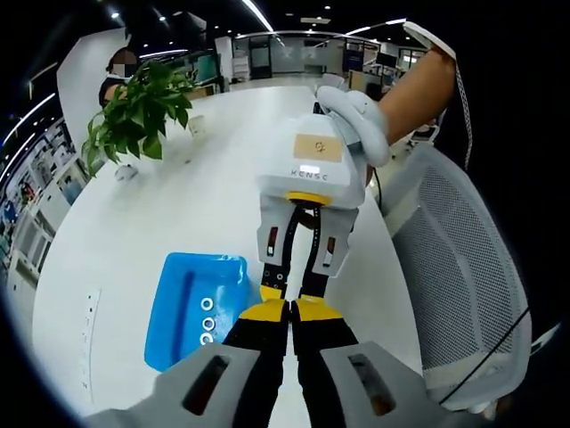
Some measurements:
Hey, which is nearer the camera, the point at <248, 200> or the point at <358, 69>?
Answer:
the point at <248, 200>
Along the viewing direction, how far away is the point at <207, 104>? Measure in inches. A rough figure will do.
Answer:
41 inches
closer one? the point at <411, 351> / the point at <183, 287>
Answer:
the point at <411, 351>
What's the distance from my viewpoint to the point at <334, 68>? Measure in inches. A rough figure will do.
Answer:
178 inches
